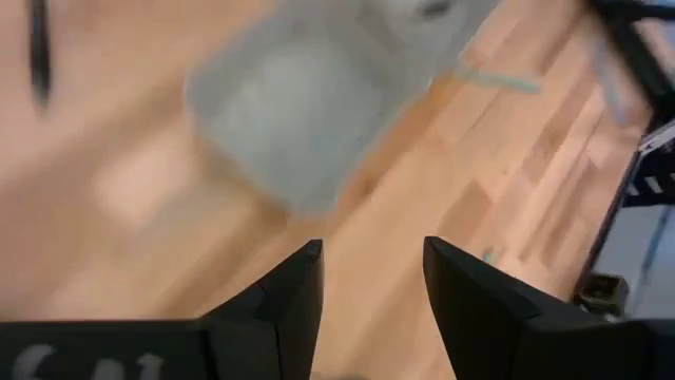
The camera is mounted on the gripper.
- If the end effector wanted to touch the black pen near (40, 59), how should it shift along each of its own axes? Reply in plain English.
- Using the gripper's own axes, the move from the fingertips to the black pen near (40, 59) is 23.4 centimetres to the left, 6.3 centimetres up and 17.3 centimetres forward.
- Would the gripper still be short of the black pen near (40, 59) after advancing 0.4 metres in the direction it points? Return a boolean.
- False
